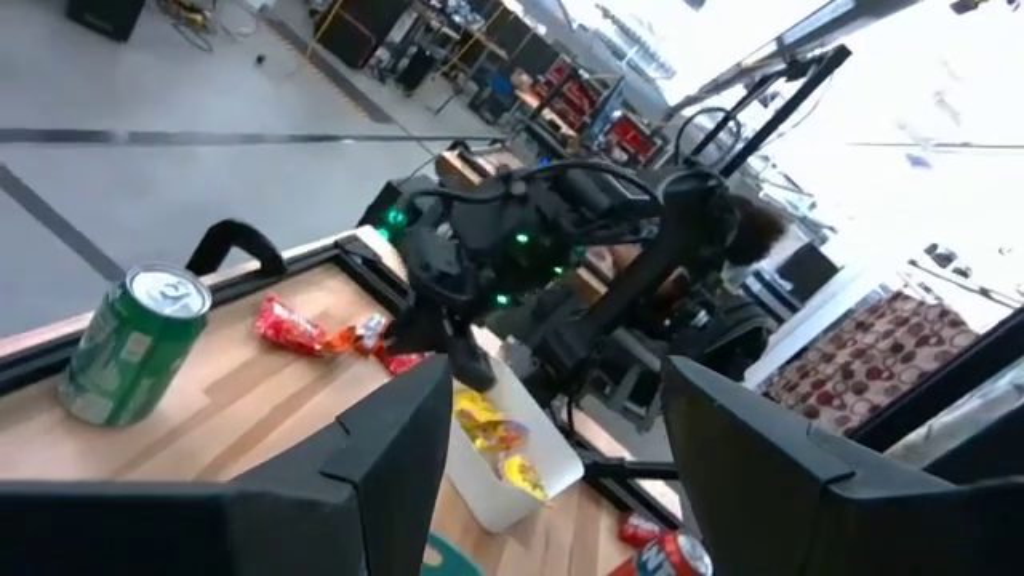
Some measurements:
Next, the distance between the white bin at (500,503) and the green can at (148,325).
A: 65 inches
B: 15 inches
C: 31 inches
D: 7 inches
B
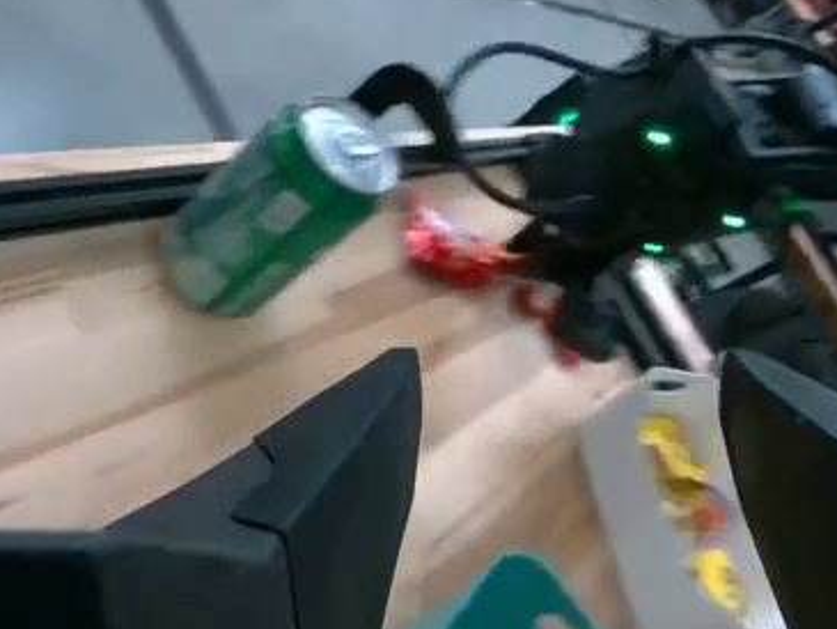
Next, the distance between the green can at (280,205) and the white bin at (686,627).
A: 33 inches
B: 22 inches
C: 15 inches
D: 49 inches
C
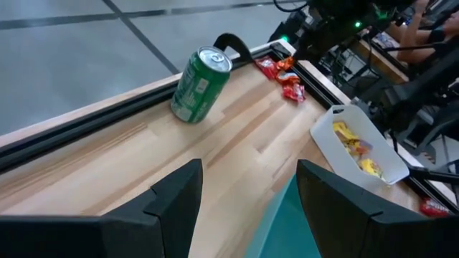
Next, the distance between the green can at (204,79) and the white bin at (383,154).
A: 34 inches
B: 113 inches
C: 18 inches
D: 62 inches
C
